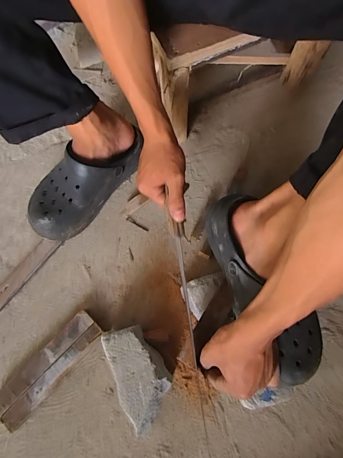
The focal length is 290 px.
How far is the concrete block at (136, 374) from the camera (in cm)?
47.0
